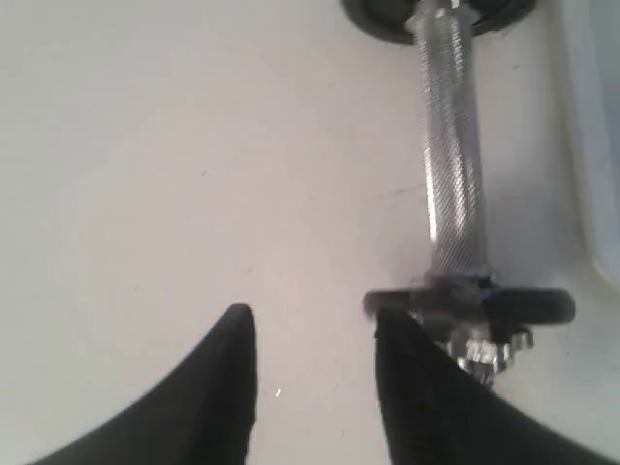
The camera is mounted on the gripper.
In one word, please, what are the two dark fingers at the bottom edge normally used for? Grasping
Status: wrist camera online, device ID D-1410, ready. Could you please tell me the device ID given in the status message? D-1410
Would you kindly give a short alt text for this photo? Gripper near a textured metal bar
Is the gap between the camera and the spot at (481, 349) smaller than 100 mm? No
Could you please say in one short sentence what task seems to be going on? A gripper seems to be approaching a textured metal bar with dark round parts, perhaps to pick it up.
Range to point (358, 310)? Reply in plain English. Point (358, 310) sits about 285 mm away.
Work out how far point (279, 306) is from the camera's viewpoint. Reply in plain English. Approximately 297 mm.
